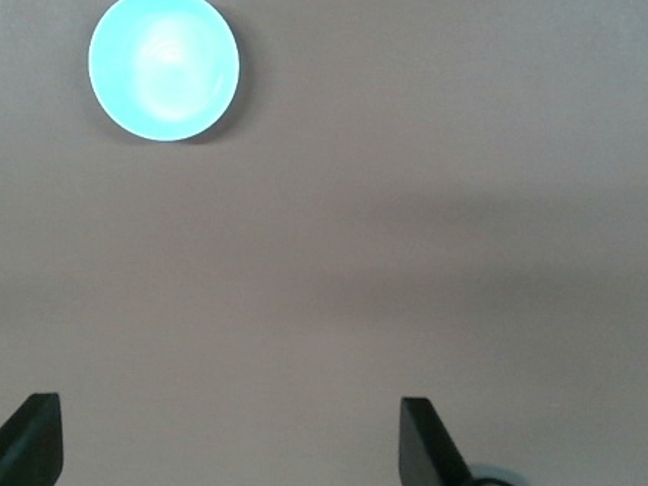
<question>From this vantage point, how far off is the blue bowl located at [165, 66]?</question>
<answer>473 mm.</answer>
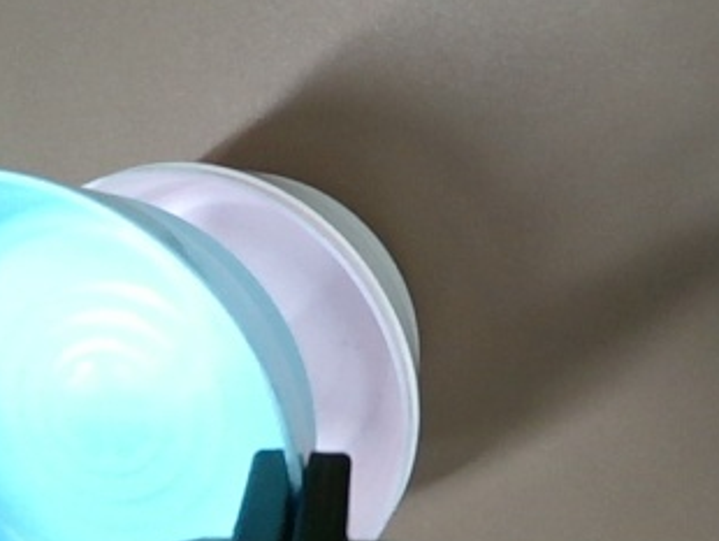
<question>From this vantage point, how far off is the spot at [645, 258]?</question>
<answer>239 mm.</answer>
